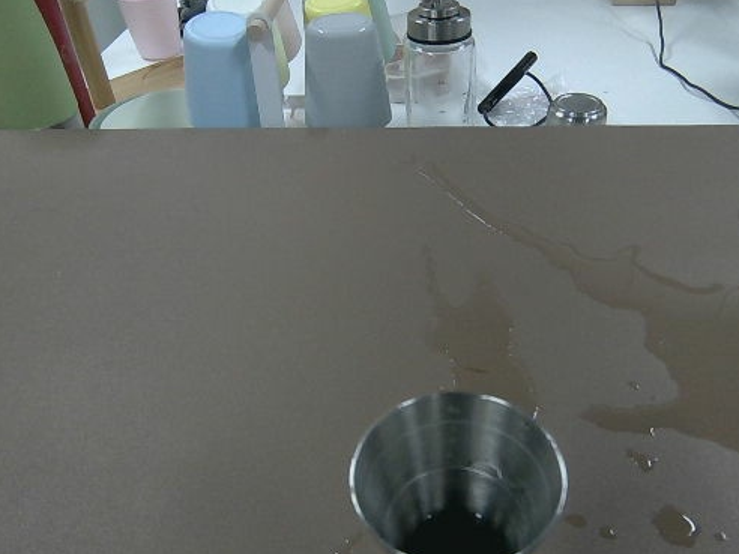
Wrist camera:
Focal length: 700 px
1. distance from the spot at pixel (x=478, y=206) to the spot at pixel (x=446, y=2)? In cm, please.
Estimated: 19.8 cm.
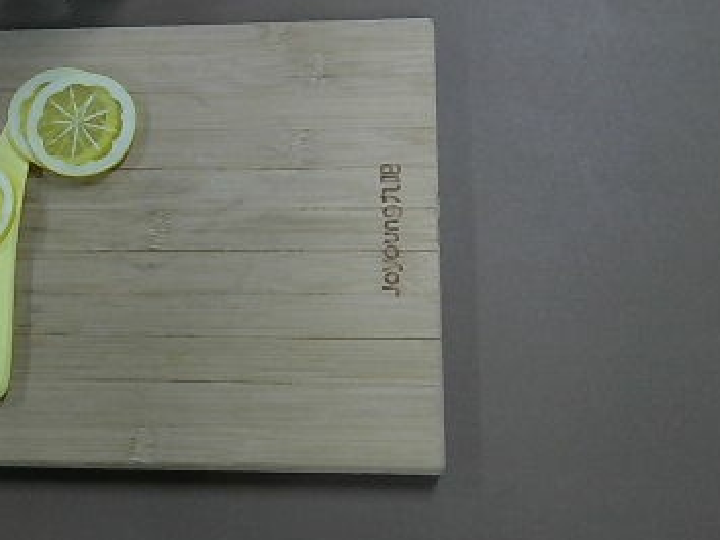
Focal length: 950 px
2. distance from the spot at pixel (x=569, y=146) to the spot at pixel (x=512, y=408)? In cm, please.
Estimated: 14.2 cm.
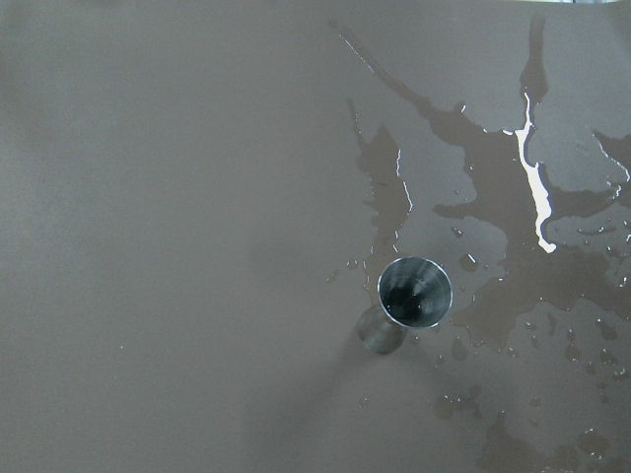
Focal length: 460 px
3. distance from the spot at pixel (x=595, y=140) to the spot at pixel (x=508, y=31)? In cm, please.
Estimated: 16.4 cm.
